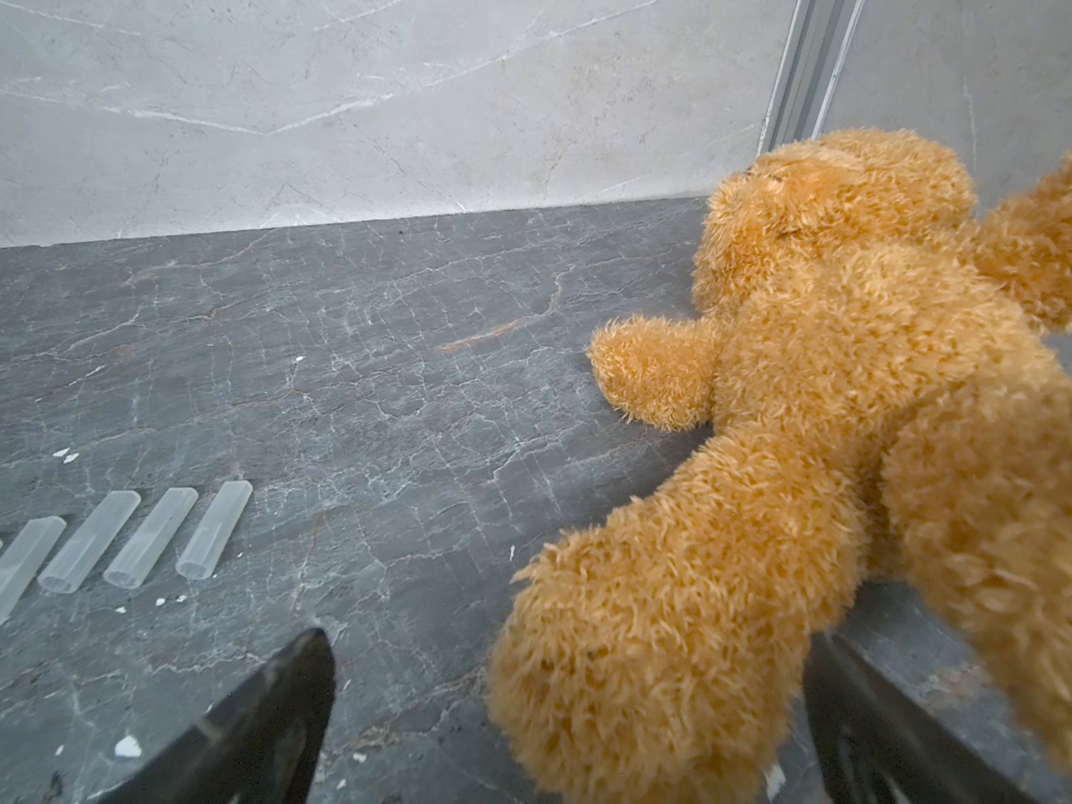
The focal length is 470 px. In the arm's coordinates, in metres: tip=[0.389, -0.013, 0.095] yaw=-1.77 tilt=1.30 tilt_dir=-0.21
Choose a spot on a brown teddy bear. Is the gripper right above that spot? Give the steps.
Brown teddy bear: at (876, 367)
Going straight down, the gripper lands at: (575, 682)
Gap right in the picture ~ 0.102 m
Gap up in the picture ~ 0.087 m
Picture right, in the arm's axes = (cos(yaw), sin(yaw)) = (cos(-1.77), sin(-1.77)) = (-0.198, -0.980)
Picture up, in the arm's axes = (-sin(yaw), cos(yaw)) = (0.980, -0.198)
Move = gap right * picture right + gap up * picture up = 0.102 * (-0.198, -0.980) + 0.087 * (0.980, -0.198) = (0.065, -0.117) m
Target = tip + move = (0.389, -0.013) + (0.065, -0.117) = (0.454, -0.130) m
Distance to move = sqrt(0.065**2 + (-0.117)**2) = 0.134 m
Lined up (within 0.02 m)? 0.134 >= 0.02, so no
